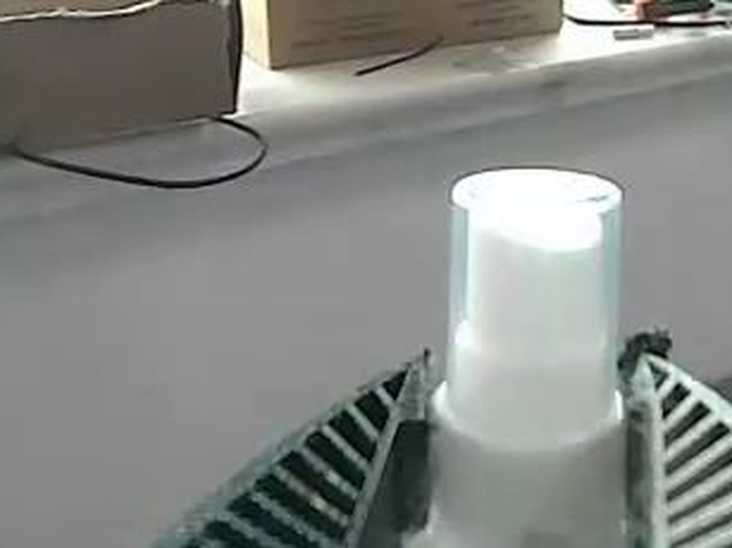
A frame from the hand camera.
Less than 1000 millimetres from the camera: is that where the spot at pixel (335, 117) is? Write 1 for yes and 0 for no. 1
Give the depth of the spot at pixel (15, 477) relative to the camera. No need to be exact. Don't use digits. Five hundred fifteen millimetres
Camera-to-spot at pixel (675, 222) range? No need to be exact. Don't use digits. Six hundred seventy-three millimetres
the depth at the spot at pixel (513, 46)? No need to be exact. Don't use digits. Five hundred seventy-nine millimetres
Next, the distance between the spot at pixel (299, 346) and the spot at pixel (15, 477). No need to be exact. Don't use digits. One hundred forty-five millimetres
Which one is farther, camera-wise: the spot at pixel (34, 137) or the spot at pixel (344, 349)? The spot at pixel (344, 349)
